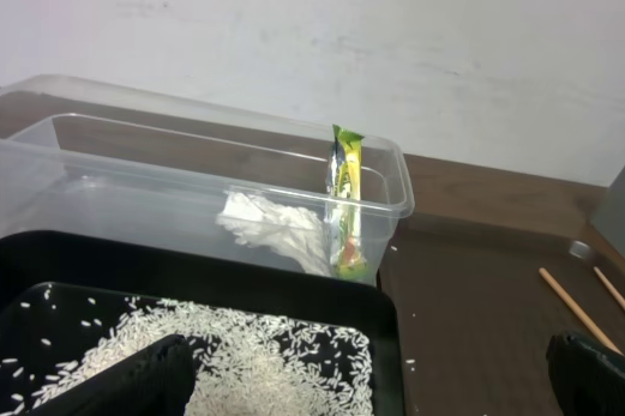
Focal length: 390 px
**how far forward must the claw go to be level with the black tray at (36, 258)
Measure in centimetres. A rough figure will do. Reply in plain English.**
Depth-wise, along the approach, the black tray at (36, 258) lies in front of the fingers by 15 centimetres.

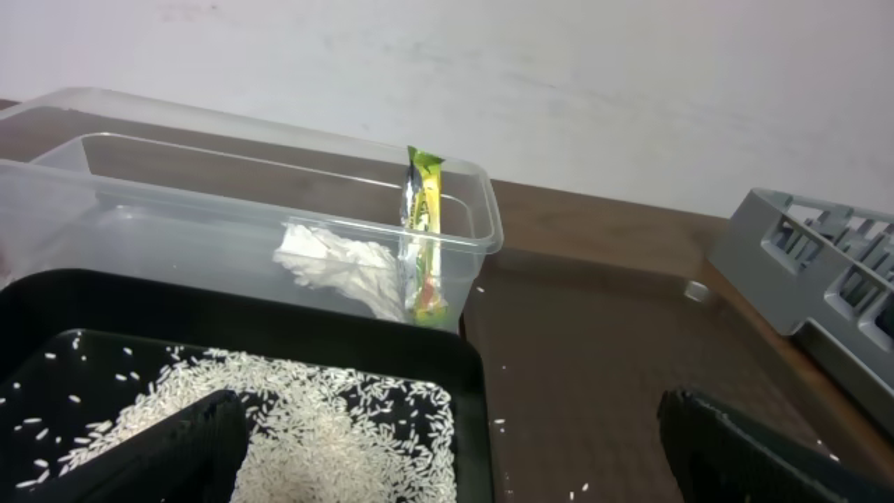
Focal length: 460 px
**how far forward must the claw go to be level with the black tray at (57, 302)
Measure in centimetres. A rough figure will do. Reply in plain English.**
Depth-wise, along the approach, the black tray at (57, 302) lies in front of the fingers by 15 centimetres.

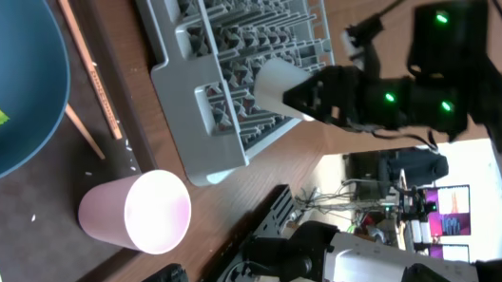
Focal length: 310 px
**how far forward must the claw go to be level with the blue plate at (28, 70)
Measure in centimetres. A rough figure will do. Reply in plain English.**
Depth-wise, along the approach, the blue plate at (28, 70) lies in front of the fingers by 19 centimetres.

